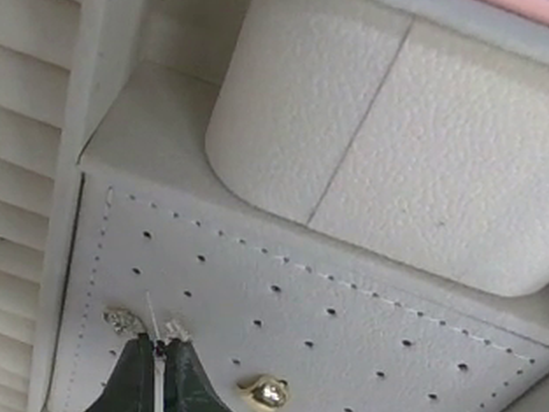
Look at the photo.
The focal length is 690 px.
Judging from the image, how far is the spot at (441, 4) from the spot at (365, 241), in mm? Roughly is fine. Say it as you would aloud.
Answer:
Forty-seven millimetres
Which sits closer to the camera, the spot at (362, 169) or the spot at (467, 330), in this frame?
Answer:
The spot at (362, 169)
Tell me the distance between the camera and the spot at (441, 4). [mm] Roughly is fine. Say it as you would aloud.
Answer:
Eighty-nine millimetres
